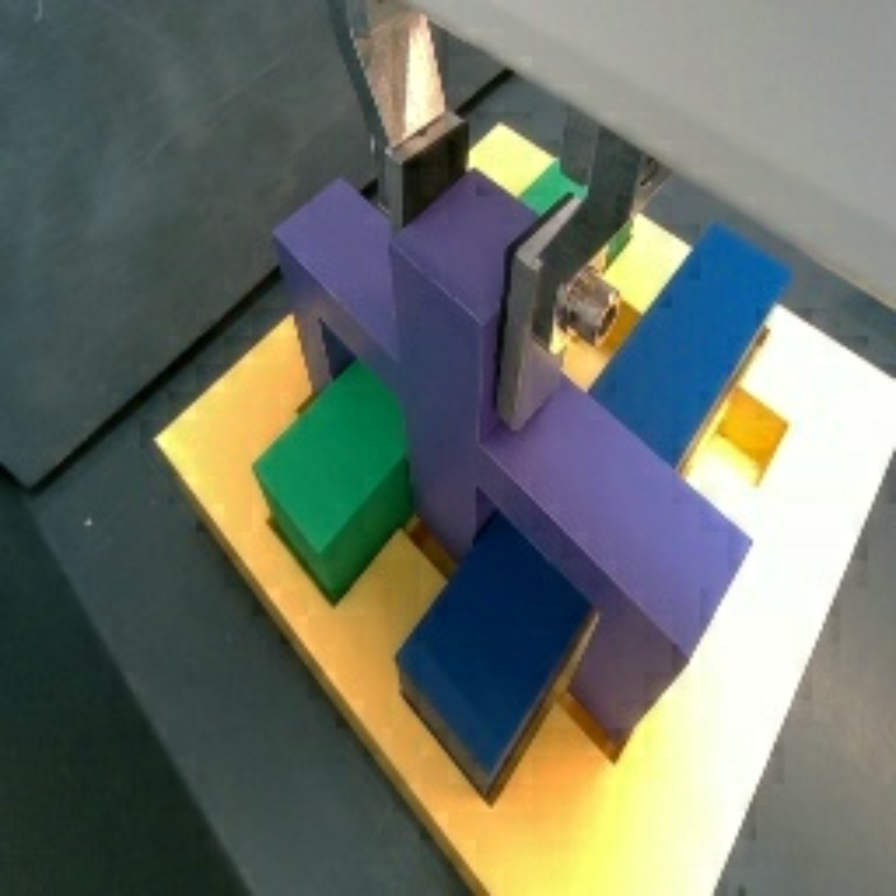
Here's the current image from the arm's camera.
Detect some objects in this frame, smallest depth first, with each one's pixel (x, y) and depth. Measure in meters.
- blue block: [481, 666]; 0.158 m
- yellow board: [670, 813]; 0.165 m
- green block: [334, 484]; 0.184 m
- blue block: [680, 358]; 0.206 m
- green block: [547, 190]; 0.250 m

